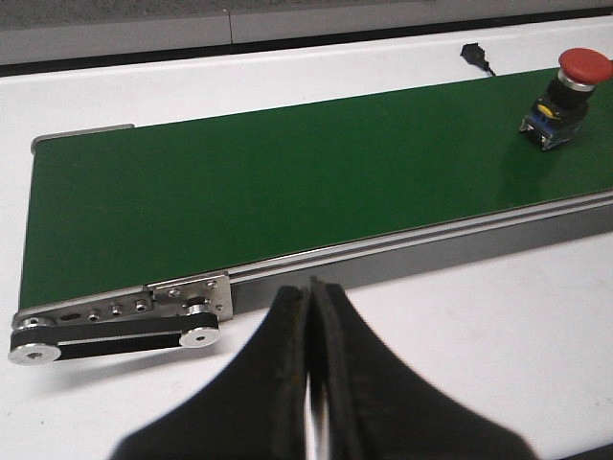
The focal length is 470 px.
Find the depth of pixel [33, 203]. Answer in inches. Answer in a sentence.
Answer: The z-distance from the camera to pixel [33, 203] is 13.5in.
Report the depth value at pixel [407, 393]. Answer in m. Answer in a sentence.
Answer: Pixel [407, 393] has a depth from the camera of 0.068m.
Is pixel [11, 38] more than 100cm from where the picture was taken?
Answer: no
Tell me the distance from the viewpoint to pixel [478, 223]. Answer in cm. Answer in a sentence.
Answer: From the viewpoint of this photo, pixel [478, 223] is 36.1cm away.
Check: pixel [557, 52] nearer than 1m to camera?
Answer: yes
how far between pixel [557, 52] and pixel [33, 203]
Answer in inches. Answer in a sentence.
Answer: The distance from pixel [557, 52] to pixel [33, 203] is 24.2in.
